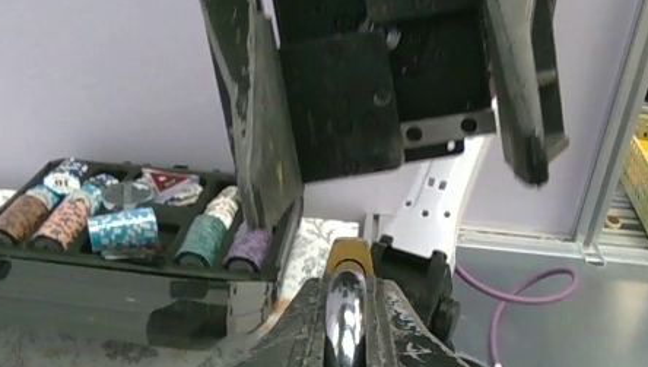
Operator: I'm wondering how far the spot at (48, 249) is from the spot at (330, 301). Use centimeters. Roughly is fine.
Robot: ~61 centimeters
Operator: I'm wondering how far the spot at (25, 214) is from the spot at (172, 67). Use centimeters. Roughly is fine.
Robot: ~24 centimeters
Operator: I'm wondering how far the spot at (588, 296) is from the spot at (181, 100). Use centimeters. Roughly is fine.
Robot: ~56 centimeters
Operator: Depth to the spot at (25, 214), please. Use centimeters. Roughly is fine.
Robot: ~71 centimeters
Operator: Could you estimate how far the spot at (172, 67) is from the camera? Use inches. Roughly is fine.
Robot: ~32 inches
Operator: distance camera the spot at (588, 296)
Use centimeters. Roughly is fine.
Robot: ~72 centimeters
